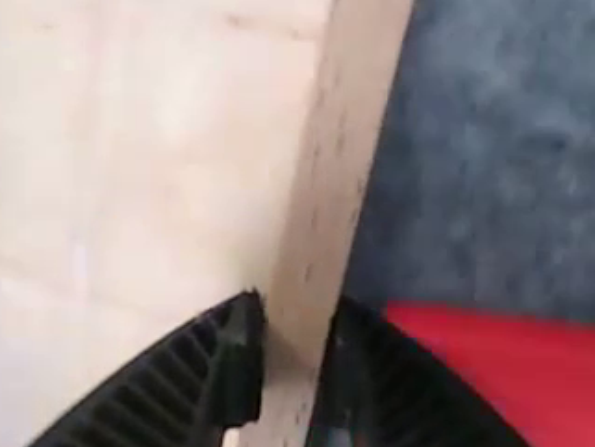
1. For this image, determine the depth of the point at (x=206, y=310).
approx. 11.5 centimeters
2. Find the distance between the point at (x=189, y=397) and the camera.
approx. 10.3 centimeters
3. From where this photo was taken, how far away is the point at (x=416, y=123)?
approx. 11.3 centimeters
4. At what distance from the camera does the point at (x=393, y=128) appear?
approx. 11.4 centimeters
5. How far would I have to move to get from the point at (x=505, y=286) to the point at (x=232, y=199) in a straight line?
approx. 4.2 centimeters
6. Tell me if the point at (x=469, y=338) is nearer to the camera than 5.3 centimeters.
no
